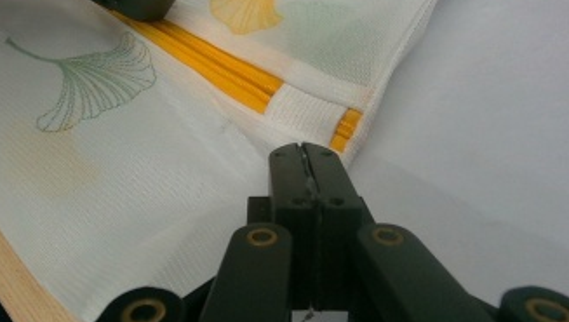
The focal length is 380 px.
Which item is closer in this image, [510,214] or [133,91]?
[510,214]

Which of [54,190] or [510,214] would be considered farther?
[54,190]

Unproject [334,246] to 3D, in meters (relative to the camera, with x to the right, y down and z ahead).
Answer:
(0.010, 0.016, 0.074)

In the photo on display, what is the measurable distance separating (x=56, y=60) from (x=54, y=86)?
0.014 metres

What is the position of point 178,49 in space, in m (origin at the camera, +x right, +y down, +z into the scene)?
(-0.040, -0.042, 0.140)

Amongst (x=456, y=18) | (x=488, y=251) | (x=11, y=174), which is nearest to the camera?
(x=488, y=251)

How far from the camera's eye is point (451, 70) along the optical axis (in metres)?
0.114

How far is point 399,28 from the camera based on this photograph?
0.121 m

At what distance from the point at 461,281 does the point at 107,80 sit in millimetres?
137

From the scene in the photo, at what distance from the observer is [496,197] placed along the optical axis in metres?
0.099

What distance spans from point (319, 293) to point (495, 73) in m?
0.082

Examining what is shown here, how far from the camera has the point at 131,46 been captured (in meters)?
0.147

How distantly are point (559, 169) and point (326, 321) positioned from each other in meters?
0.070

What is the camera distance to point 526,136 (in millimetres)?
103

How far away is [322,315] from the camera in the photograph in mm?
89

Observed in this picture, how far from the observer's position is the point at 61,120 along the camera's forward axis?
14.2 centimetres

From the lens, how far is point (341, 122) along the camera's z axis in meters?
0.113

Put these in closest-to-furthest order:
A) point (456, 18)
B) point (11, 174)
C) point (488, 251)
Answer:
point (488, 251) < point (456, 18) < point (11, 174)

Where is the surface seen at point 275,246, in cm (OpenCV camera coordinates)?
(-0.2, 1.5, 6.7)

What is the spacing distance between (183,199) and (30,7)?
5.28 inches

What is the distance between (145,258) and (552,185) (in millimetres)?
107

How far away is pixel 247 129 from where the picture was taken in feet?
0.397

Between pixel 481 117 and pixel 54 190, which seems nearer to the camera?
pixel 481 117
